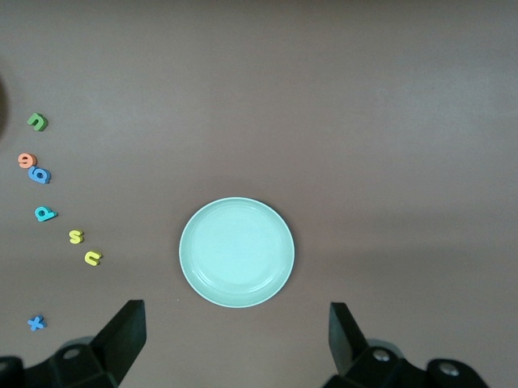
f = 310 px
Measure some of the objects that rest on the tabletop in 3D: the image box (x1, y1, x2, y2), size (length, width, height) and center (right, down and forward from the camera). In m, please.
- turquoise plate: [179, 197, 295, 308], [0.195, 0.194, 0.018], [-0.038, 0.105, 0.556] m

